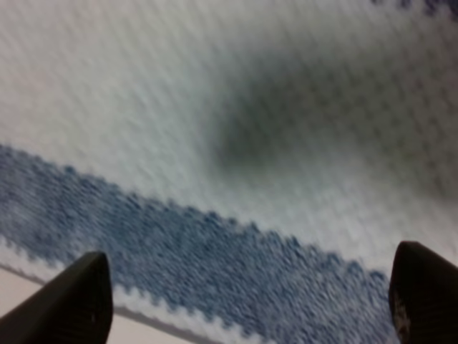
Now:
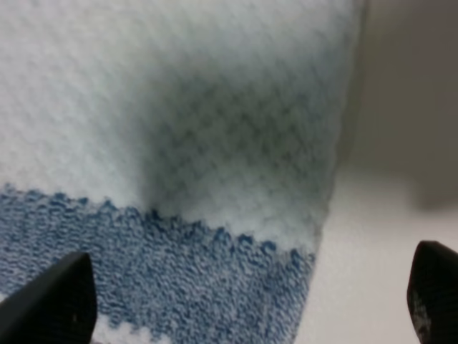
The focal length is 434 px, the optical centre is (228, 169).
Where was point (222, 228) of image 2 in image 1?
[355, 262]
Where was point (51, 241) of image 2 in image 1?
[200, 252]
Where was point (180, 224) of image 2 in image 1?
[317, 253]
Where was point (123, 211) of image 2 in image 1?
[266, 235]
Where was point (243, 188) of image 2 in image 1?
[382, 229]
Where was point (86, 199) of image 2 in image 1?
[234, 220]
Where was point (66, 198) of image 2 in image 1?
[218, 217]
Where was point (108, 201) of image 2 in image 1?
[253, 225]
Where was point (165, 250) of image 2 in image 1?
[301, 275]
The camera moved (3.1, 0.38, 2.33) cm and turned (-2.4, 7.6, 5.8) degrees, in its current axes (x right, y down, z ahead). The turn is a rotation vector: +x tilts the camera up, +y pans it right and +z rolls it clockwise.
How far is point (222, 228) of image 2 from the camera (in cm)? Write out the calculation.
Same point in image 1: (355, 262)
Lens distortion: small
Without the rotation = (355, 262) rotated by (2.4, -7.6, -5.8) degrees = (301, 231)
Disparity in x = 301 - 222 = 79 px
Pixels from centre = 301 - 228 = 73 px
Depth = (focal length * move right - pixels from centre * move ahead) / disparity = (434 * 3.1 - 73 * 2.33) / 79 = (1345.4 - 170.09) / 79 = 1175.31 / 79 = 14.9 cm
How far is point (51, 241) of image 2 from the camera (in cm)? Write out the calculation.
Same point in image 1: (200, 252)
Lens distortion: small
Without the rotation = (200, 252) rotated by (2.4, -7.6, -5.8) degrees = (150, 240)
Disparity in x = 150 - 51 = 99 px
Pixels from centre = 150 - 228 = -78 px
Depth = (focal length * move right - pixels from centre * move ahead) / disparity = (434 * 3.1 - (-78) * 2.33) / 99 = (1345.4 - (-181.74)) / 99 = 1527.14 / 99 = 15.4 cm
